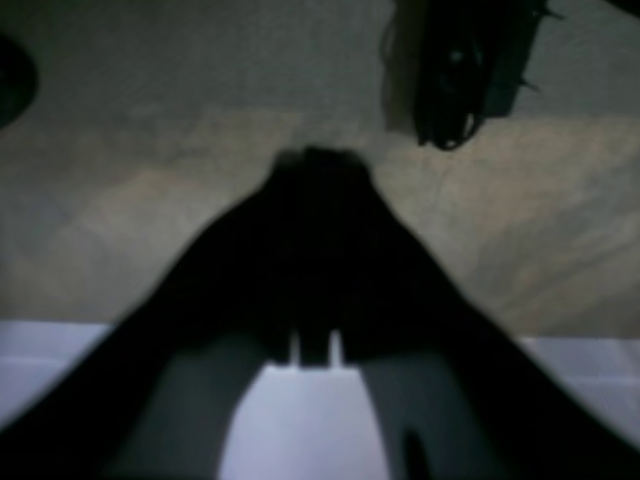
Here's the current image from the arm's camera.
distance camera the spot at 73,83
0.682 m

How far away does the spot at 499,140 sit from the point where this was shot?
0.750 m

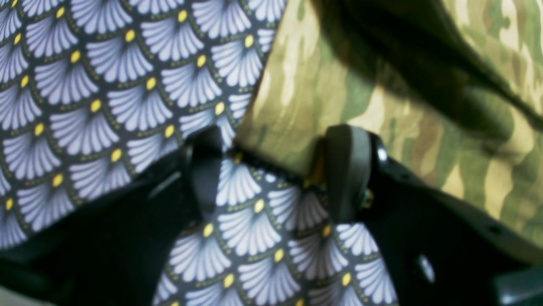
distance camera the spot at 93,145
0.115 m

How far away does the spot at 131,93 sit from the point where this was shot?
0.118 m

